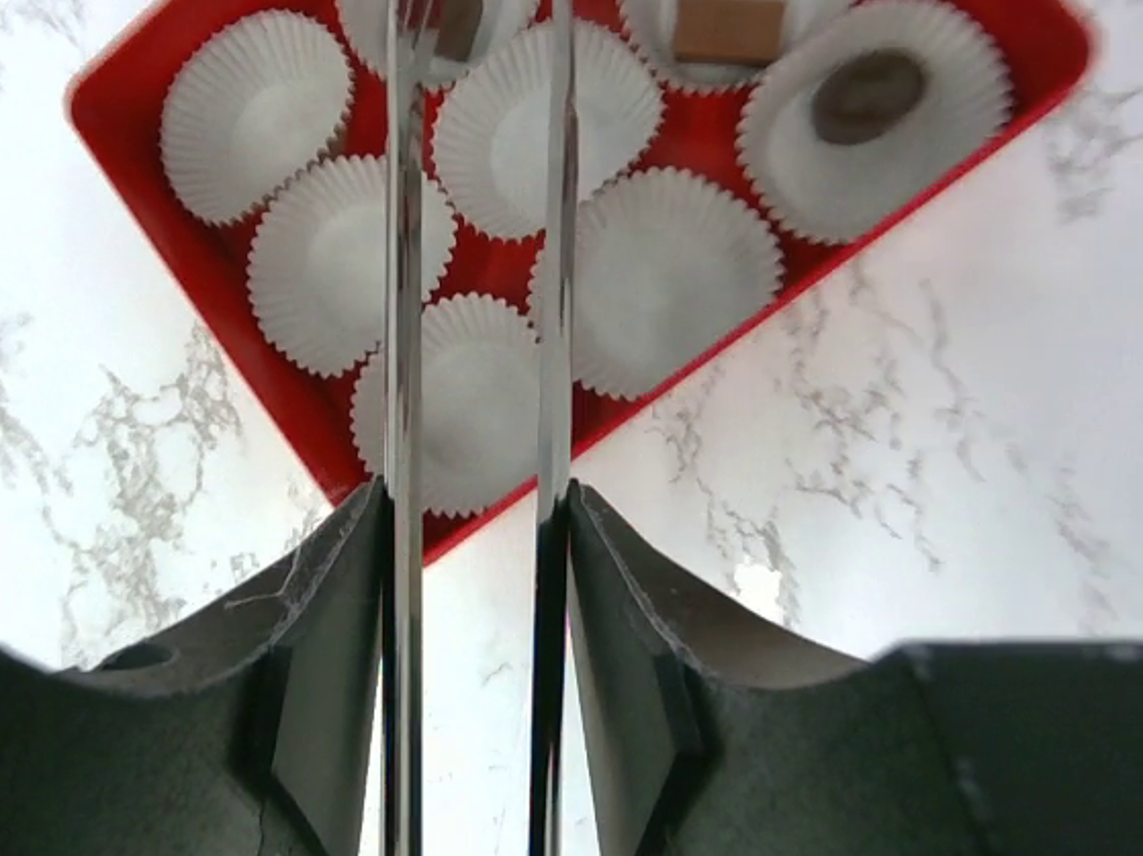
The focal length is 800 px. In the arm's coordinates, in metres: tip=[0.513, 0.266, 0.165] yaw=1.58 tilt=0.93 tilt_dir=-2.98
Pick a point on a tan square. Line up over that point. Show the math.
Tan square: at (728, 25)
Spot straight below the gripper: (537, 479)
Error right in the picture ~ 0.061 m
Error up in the picture ~ 0.148 m
Picture right, in the arm's axes = (cos(yaw), sin(yaw)) = (cos(1.58), sin(1.58)) = (-0.009, 1.000)
Picture up, in the arm's axes = (-sin(yaw), cos(yaw)) = (-1.000, -0.009)
Move = error right * picture right + error up * picture up = 0.061 * (-0.009, 1.000) + 0.148 * (-1.000, -0.009) = (-0.149, 0.060) m
New position = tip + move = (0.513, 0.266) + (-0.149, 0.060) = (0.364, 0.326) m
Length of the move = sqrt((-0.149)**2 + 0.060**2) = 0.161 m
Lined up before moving (within 0.02 m)? 0.161 >= 0.02, so no
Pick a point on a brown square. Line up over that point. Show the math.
Brown square: at (463, 17)
Spot straight below the gripper: (537, 479)
Error right in the picture ~ -0.029 m
Error up in the picture ~ 0.160 m
Picture right, in the arm's axes = (cos(yaw), sin(yaw)) = (cos(1.58), sin(1.58)) = (-0.009, 1.000)
Picture up, in the arm's axes = (-sin(yaw), cos(yaw)) = (-1.000, -0.009)
Move = error right * picture right + error up * picture up = -0.029 * (-0.009, 1.000) + 0.160 * (-1.000, -0.009) = (-0.160, -0.030) m
New position = tip + move = (0.513, 0.266) + (-0.160, -0.030) = (0.353, 0.236) m
Length of the move = sqrt((-0.160)**2 + (-0.030)**2) = 0.163 m
Lined up before moving (within 0.02 m)? 0.163 >= 0.02, so no
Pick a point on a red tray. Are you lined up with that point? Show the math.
Red tray: at (172, 188)
Spot straight below the gripper: (537, 479)
Error right in the picture ~ -0.138 m
Error up in the picture ~ 0.104 m
Picture right, in the arm's axes = (cos(yaw), sin(yaw)) = (cos(1.58), sin(1.58)) = (-0.009, 1.000)
Picture up, in the arm's axes = (-sin(yaw), cos(yaw)) = (-1.000, -0.009)
Move = error right * picture right + error up * picture up = -0.138 * (-0.009, 1.000) + 0.104 * (-1.000, -0.009) = (-0.103, -0.139) m
New position = tip + move = (0.513, 0.266) + (-0.103, -0.139) = (0.410, 0.127) m
Length of the move = sqrt((-0.103)**2 + (-0.139)**2) = 0.173 m
Lined up (within 0.02 m)? 0.173 >= 0.02, so no
